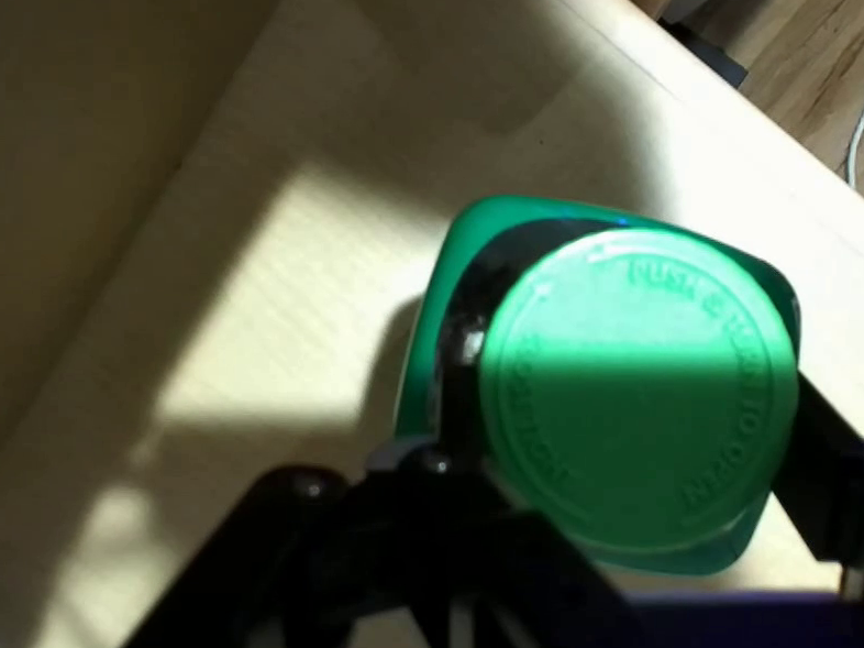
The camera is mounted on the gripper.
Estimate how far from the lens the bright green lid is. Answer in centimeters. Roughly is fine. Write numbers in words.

fourteen centimetres

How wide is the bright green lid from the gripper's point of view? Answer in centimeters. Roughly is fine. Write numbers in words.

six centimetres

